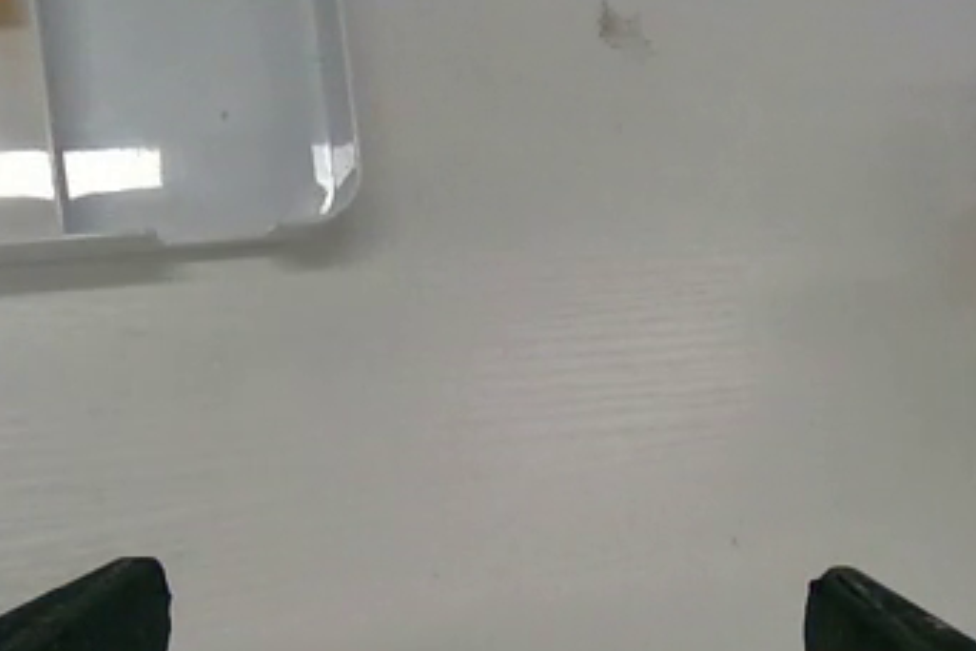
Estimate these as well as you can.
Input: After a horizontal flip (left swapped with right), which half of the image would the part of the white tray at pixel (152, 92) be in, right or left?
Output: Right
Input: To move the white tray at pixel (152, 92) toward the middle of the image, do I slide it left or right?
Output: Right
